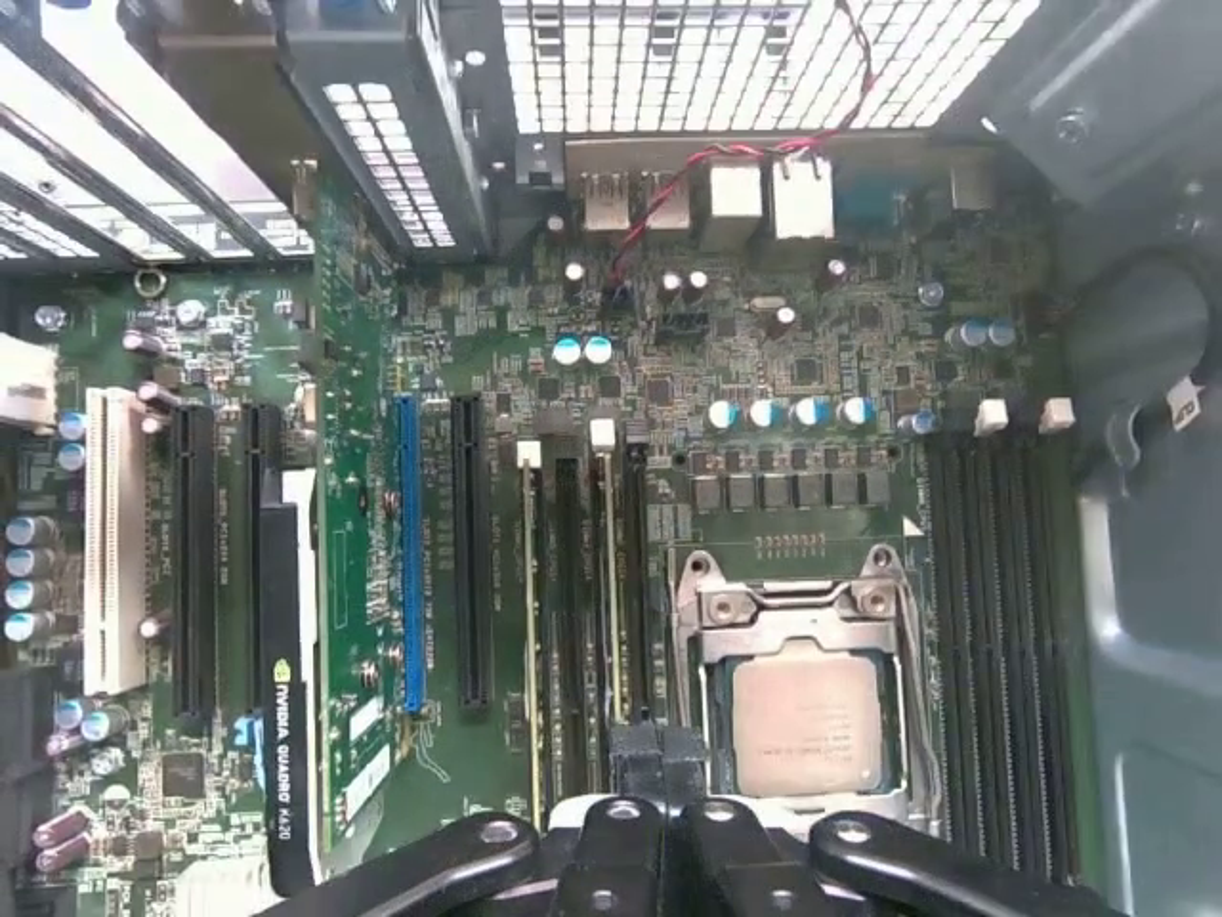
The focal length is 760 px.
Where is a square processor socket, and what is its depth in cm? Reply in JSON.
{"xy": [808, 715], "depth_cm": 22.0}
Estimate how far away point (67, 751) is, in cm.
21.8
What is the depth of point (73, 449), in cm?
21.6
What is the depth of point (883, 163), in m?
0.216
